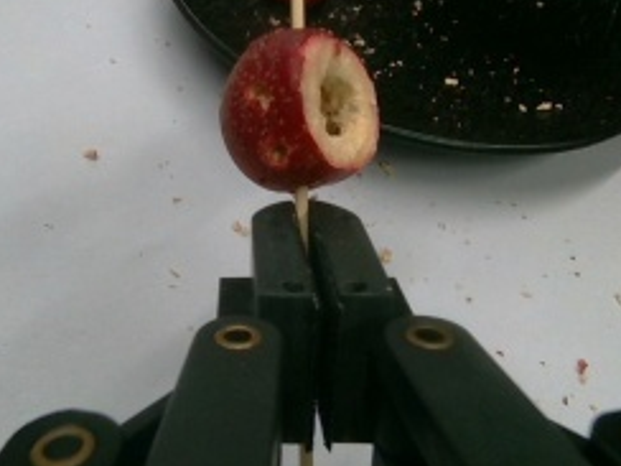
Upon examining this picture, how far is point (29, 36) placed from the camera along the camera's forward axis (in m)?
0.196

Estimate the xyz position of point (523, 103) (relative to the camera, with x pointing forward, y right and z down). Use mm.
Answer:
(206, 75, -47)

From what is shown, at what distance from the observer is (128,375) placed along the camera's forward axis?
0.133 metres

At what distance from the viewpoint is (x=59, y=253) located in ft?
0.486

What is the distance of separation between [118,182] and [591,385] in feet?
0.481

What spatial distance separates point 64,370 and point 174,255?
43mm

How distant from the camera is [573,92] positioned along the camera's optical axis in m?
0.213

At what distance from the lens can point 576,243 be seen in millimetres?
190

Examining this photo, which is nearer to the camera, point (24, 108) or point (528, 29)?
point (24, 108)

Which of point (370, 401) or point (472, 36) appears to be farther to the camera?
point (472, 36)

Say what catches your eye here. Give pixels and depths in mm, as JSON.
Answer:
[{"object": "skewered fruit", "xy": [299, 110], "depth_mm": 79}]

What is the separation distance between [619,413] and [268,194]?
4.89 inches

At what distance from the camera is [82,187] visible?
0.162m

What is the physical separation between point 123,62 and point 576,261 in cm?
17.0

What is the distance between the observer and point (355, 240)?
91 millimetres

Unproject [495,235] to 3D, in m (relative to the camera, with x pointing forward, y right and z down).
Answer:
(0.185, 0.058, 0.001)

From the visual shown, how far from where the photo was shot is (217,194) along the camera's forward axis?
0.561 ft

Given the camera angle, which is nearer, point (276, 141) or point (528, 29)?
point (276, 141)
